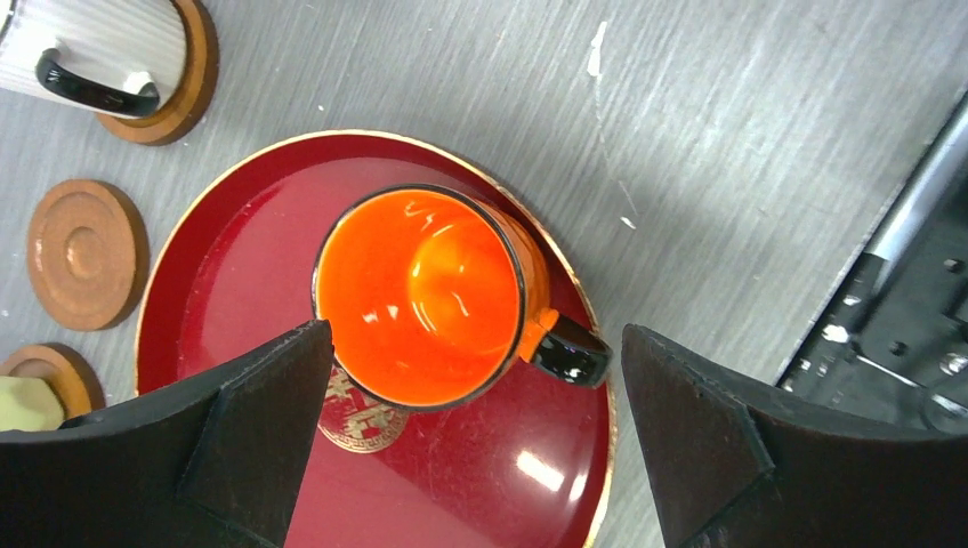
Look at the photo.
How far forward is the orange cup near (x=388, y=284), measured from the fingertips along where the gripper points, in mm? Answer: 53 mm.
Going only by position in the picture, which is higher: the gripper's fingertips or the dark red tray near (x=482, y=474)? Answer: The gripper's fingertips.
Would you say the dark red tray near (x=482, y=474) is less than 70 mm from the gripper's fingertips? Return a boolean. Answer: False
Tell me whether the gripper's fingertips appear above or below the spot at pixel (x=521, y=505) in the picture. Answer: Above.
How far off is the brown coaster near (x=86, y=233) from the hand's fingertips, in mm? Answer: 355 mm.
